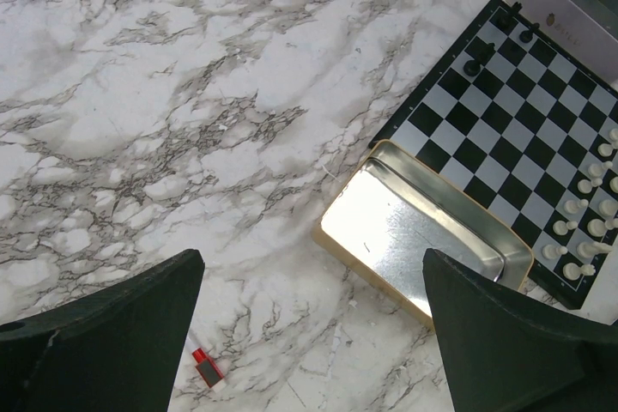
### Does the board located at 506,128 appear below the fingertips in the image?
No.

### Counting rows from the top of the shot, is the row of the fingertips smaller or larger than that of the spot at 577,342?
Smaller.

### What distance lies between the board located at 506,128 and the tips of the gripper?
36.9 centimetres.

